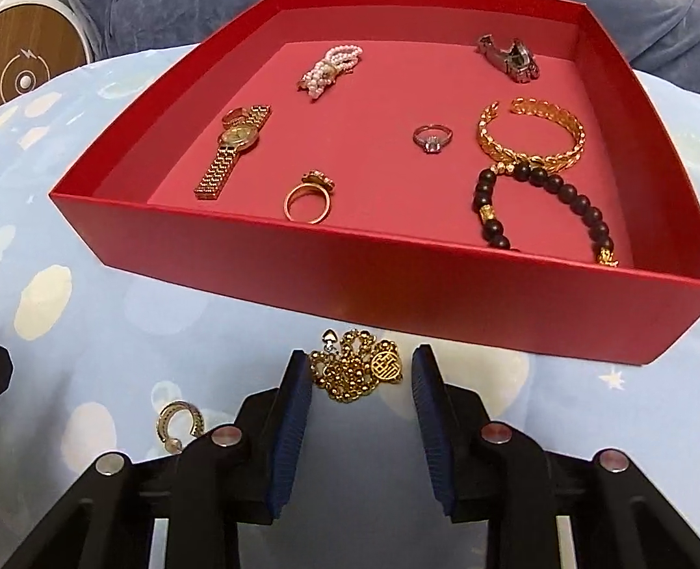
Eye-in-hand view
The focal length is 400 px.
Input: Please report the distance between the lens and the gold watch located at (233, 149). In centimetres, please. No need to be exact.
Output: 20 cm.
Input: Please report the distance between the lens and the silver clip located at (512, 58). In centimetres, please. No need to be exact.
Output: 22 cm.
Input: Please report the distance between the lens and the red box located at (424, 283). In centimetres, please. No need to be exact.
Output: 11 cm.
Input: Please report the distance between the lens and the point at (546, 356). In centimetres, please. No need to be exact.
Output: 12 cm.
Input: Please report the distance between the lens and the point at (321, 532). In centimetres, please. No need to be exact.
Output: 10 cm.
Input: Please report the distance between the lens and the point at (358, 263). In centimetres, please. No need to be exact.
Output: 11 cm.
